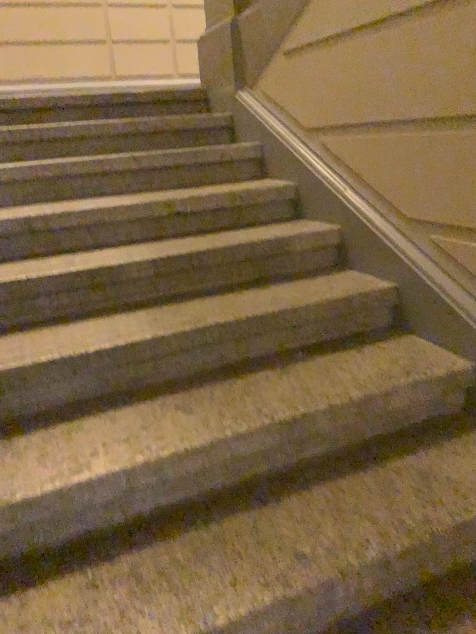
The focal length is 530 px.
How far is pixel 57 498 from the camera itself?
112cm

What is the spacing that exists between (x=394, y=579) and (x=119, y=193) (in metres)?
1.74

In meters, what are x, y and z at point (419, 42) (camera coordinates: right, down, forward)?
(0.52, -0.77, 1.52)

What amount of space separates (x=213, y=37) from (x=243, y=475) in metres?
2.45

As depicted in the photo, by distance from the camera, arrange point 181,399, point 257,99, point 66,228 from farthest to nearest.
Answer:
1. point 257,99
2. point 66,228
3. point 181,399

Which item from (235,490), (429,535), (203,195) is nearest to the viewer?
(429,535)

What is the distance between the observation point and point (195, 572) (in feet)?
3.36

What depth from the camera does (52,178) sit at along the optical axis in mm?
2186

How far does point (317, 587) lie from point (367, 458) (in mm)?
432

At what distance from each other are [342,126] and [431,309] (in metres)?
0.77

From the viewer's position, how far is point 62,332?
1.44m

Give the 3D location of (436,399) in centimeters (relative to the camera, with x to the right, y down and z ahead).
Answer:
(56, 25, 150)

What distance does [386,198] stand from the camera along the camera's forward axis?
1.76 metres

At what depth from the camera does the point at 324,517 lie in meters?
1.15

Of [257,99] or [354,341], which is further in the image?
[257,99]

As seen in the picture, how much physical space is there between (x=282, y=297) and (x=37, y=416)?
0.77m

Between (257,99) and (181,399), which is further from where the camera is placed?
(257,99)

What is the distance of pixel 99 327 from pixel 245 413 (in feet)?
1.57

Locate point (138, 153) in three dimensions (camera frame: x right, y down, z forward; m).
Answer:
(-0.42, -0.67, 2.28)

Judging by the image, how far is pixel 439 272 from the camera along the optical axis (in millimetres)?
1581

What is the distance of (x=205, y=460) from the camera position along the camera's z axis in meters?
1.23

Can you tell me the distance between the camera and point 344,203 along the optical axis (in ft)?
6.33
